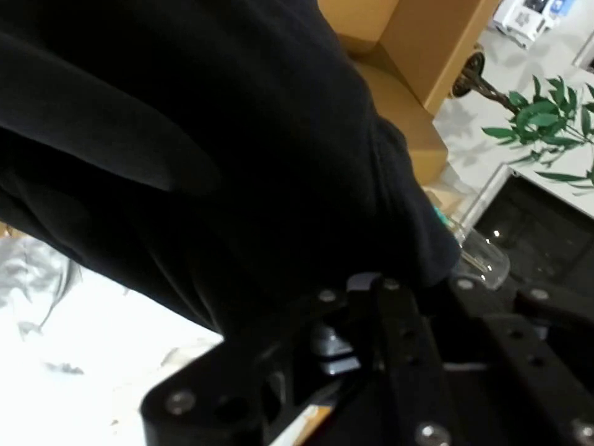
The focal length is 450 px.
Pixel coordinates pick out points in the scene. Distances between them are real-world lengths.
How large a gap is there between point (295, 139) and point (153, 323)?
1.193 meters

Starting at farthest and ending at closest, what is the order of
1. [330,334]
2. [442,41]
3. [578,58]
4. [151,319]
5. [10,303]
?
1. [578,58]
2. [442,41]
3. [151,319]
4. [10,303]
5. [330,334]

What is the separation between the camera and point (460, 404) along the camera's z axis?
84 mm

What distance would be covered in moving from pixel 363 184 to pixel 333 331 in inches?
1.68

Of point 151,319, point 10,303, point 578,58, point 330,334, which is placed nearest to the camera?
point 330,334

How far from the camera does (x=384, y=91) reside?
4.713 feet

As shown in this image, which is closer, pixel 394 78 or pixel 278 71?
pixel 278 71

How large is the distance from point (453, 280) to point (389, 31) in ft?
5.146

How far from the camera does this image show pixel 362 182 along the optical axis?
0.428 feet

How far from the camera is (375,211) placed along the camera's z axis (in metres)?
0.133

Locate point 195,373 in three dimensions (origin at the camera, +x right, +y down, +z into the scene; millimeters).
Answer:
(-20, 30, 93)

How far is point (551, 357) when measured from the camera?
8.7 cm

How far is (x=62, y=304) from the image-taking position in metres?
1.012

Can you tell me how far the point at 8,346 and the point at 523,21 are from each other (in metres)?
1.724

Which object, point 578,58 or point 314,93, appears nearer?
point 314,93

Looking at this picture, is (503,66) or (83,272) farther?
(503,66)

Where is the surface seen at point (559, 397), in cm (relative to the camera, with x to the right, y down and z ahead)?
(4.4, 2.9, 7.4)

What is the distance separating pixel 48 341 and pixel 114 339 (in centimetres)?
15.7

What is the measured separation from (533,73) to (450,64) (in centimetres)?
90.9

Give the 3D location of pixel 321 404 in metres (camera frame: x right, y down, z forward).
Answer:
(0.006, 0.047, 0.118)

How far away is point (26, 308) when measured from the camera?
0.960 m

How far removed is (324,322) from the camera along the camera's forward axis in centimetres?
11.2

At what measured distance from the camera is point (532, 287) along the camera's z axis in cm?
12.0
